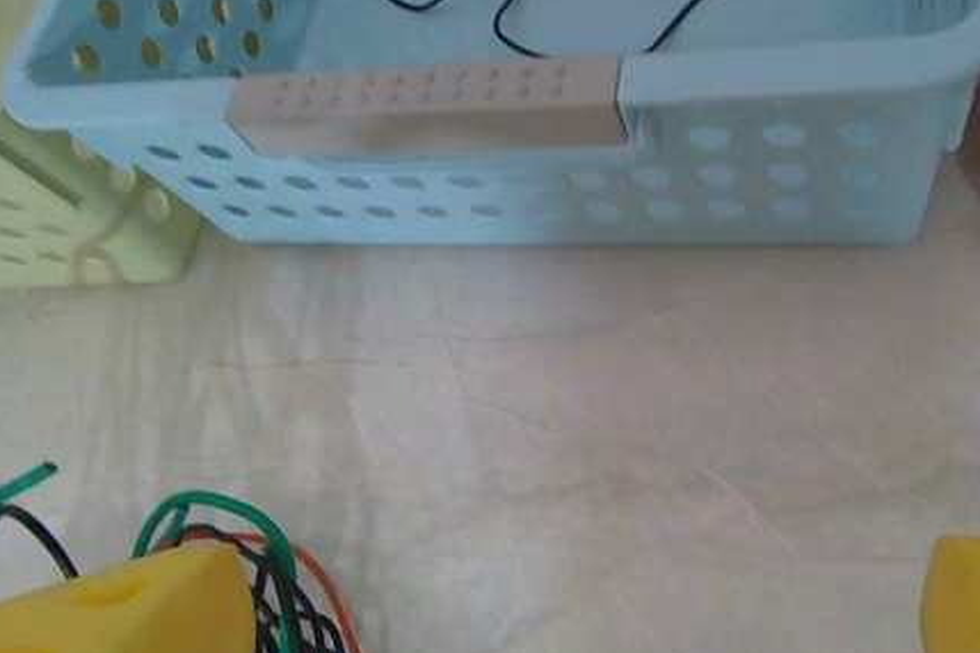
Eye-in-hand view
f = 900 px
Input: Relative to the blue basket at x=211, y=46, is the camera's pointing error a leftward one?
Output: No.
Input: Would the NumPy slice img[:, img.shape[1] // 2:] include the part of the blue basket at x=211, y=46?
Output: No.
